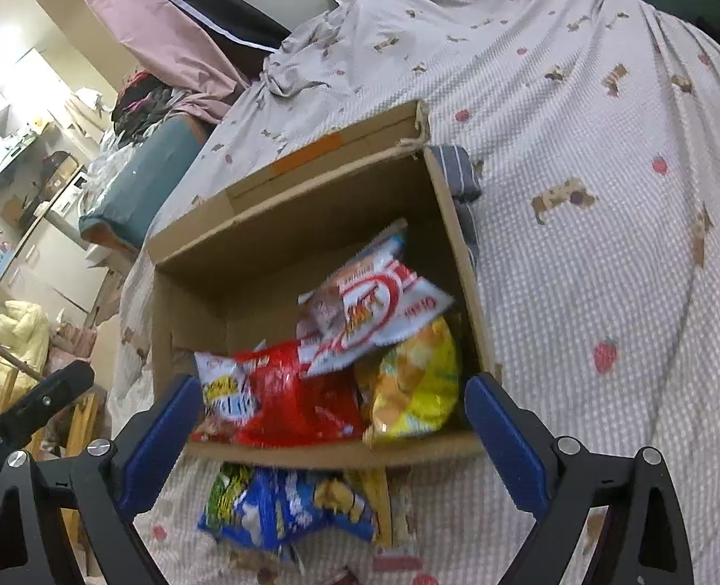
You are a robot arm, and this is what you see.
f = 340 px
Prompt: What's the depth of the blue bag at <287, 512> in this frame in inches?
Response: 7.6

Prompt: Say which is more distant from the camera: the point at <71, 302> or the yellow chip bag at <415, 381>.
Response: point at <71, 302>

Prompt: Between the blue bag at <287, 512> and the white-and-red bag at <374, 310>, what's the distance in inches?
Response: 6.0

